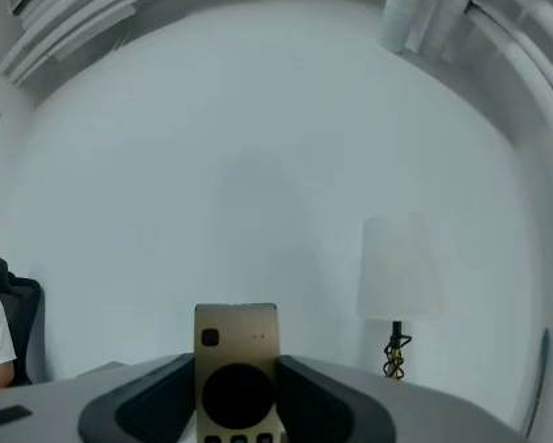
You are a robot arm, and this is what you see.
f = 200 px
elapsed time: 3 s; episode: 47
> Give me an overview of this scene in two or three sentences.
A gripper with dark fingers holds a gold remote with black buttons at the bottom of a wide, curved-looking view. Behind it is a plain pale wall, with a white-shaded lamp standing to the right. Part of a dark object, perhaps a chair, and a bit of a person show at the left edge.
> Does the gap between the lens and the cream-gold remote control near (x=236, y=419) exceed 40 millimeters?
Yes.
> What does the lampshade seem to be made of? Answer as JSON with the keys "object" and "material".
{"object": "lampshade", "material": "probably fabric"}
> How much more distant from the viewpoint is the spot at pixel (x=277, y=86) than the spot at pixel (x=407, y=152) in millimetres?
84
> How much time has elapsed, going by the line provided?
3 seconds
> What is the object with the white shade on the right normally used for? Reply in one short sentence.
It is a lamp, used to light up a room.
